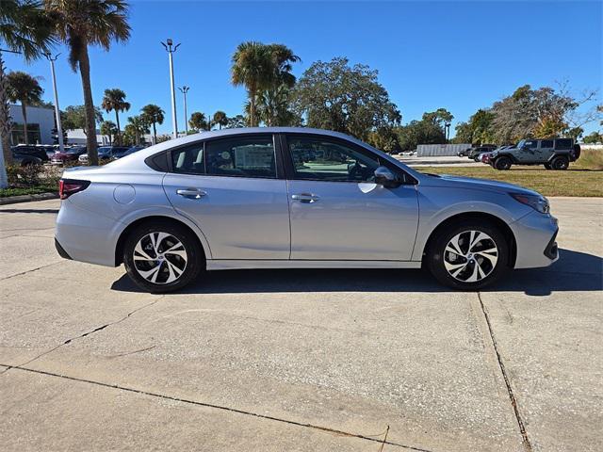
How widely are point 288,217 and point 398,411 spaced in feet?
6.99

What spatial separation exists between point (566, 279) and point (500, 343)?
6.72 ft

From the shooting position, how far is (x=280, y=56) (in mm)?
34281

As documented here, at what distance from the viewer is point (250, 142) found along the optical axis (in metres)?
4.25

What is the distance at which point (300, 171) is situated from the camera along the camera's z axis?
13.7 ft

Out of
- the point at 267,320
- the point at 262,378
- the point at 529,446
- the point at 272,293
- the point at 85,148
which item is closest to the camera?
the point at 529,446

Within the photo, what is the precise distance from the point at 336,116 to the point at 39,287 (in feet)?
125

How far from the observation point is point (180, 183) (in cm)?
414

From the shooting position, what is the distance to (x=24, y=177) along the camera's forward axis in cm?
1405

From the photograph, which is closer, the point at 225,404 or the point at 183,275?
the point at 225,404

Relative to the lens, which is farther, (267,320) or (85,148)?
(85,148)

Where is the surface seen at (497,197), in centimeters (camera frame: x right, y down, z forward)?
(193, -28, 414)

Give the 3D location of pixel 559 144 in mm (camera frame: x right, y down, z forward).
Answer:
(15012, -4748, 24578)

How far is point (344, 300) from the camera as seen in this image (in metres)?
4.04

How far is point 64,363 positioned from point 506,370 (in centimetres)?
303

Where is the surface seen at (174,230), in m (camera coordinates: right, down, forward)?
(-1.24, 0.04, 4.14)

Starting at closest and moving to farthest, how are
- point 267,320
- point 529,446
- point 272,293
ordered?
point 529,446, point 267,320, point 272,293

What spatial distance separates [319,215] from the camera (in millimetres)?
4062

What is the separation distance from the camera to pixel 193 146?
168 inches

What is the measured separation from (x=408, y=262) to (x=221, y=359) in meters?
2.13

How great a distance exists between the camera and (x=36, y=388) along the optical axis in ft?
8.73

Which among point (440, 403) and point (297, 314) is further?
point (297, 314)

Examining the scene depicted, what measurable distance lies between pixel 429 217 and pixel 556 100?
2637 inches
